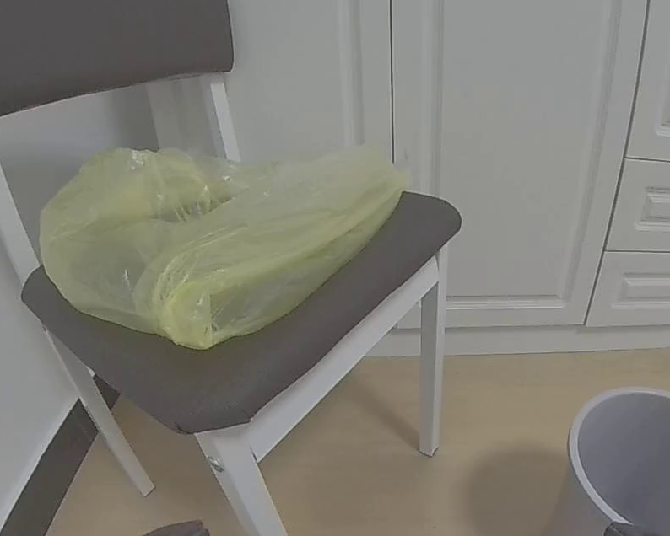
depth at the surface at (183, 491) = 0.671 m.
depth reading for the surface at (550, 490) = 0.585 m.
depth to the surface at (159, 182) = 0.445 m.
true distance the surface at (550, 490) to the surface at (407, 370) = 0.378 m.
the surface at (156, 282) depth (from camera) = 0.256 m.
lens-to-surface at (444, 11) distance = 0.582 m.
